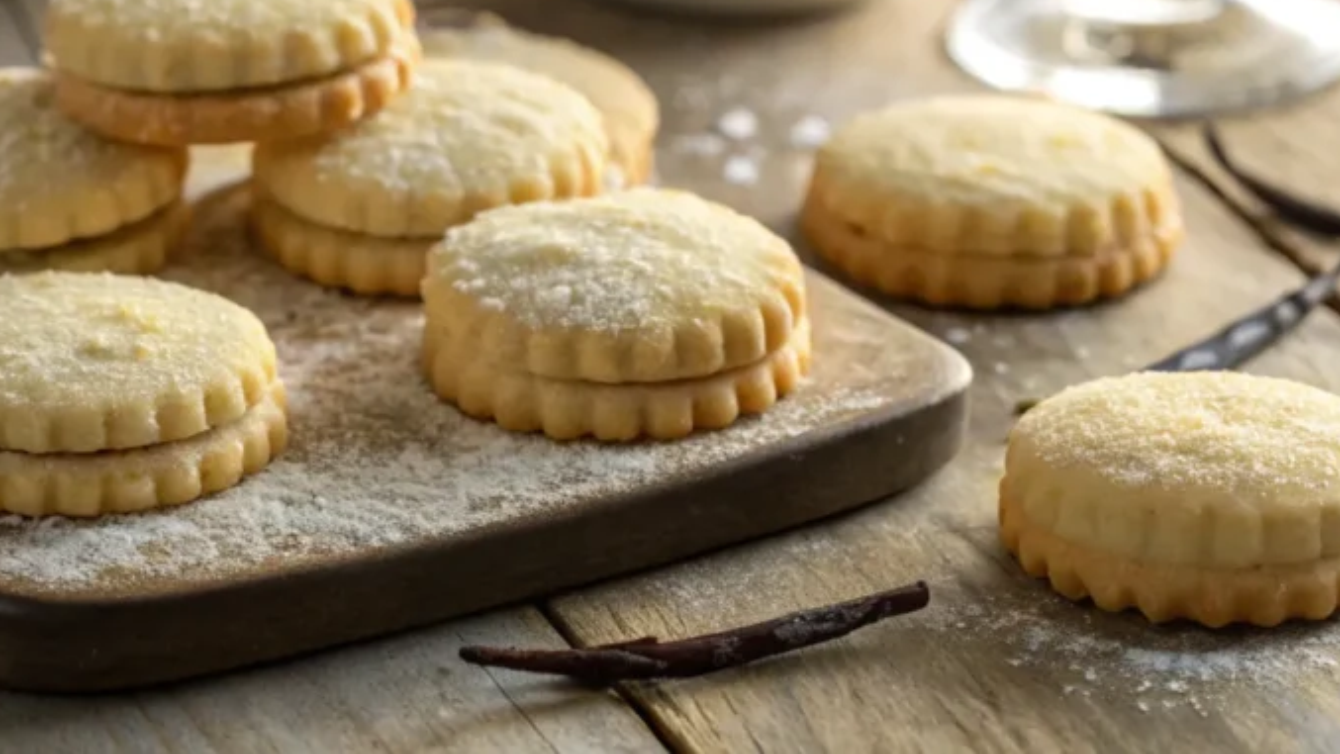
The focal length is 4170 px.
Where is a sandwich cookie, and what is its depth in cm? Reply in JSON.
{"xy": [992, 204], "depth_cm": 67.6}
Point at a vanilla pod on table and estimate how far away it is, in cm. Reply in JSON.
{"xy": [707, 644], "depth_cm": 58.3}
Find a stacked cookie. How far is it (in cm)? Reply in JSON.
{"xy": [72, 396], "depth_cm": 59.9}
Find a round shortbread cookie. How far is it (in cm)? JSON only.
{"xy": [1208, 497], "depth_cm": 58.5}
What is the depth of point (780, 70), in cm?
79.4
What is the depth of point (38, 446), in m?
0.598
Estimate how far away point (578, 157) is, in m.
0.675
